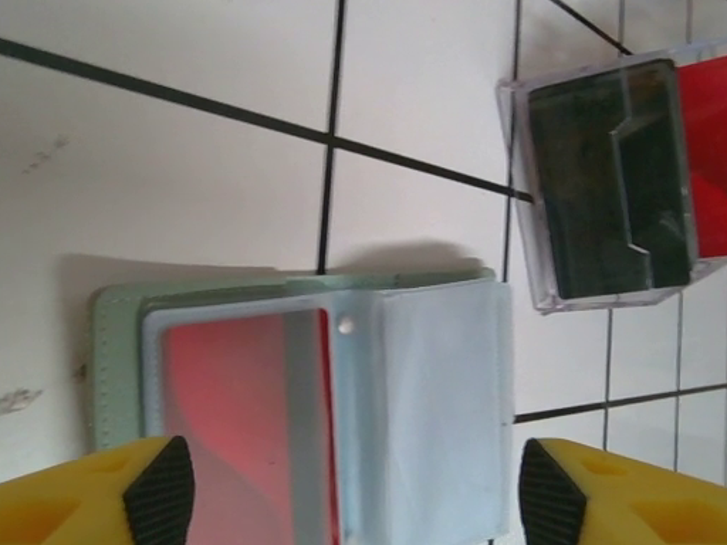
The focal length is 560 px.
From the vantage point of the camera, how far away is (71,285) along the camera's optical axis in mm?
131

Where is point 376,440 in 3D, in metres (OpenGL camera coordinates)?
(0.004, -0.054, -0.183)

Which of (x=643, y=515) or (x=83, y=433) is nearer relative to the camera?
(x=643, y=515)

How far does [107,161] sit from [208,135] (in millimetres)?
29

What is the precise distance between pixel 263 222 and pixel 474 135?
0.11m

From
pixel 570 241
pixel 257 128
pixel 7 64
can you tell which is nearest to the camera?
pixel 7 64

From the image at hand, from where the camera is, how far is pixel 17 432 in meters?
0.12

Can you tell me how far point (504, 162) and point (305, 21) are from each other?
111 millimetres

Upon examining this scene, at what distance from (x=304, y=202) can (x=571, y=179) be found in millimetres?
126

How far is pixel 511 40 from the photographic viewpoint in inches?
9.73

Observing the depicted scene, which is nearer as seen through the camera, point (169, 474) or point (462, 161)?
point (169, 474)

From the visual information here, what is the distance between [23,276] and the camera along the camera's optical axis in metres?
0.12

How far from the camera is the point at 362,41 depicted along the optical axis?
0.623 ft

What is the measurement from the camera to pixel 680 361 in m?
0.38

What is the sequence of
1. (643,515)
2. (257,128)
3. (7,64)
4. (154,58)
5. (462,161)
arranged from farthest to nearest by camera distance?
1. (462,161)
2. (257,128)
3. (154,58)
4. (7,64)
5. (643,515)

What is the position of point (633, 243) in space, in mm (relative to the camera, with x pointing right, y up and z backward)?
(114, 12, -238)

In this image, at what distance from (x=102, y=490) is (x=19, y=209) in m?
0.08

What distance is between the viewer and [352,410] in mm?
187

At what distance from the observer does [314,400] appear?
0.552 feet

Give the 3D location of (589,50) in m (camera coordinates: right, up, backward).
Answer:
(0.119, 0.117, -0.293)

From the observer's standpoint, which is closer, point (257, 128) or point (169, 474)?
point (169, 474)

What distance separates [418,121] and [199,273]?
0.338 feet

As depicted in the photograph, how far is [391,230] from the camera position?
0.658 ft
